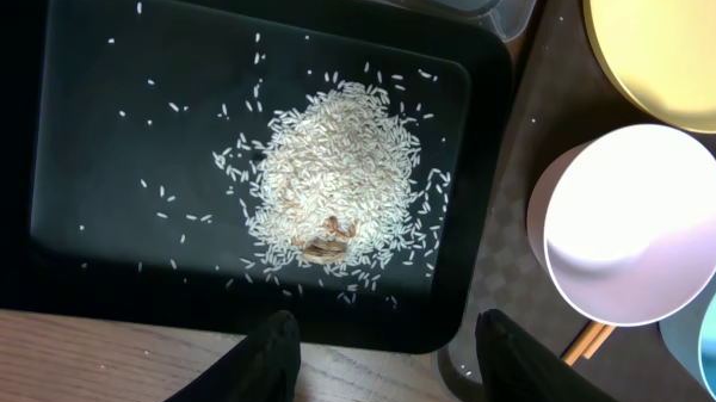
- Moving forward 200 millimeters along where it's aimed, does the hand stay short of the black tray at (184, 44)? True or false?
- false
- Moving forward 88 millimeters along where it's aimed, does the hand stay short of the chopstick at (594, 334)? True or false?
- true
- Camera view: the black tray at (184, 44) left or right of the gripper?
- left
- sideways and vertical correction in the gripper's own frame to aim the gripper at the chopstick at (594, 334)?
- right 5.9 inches, down 5.5 inches
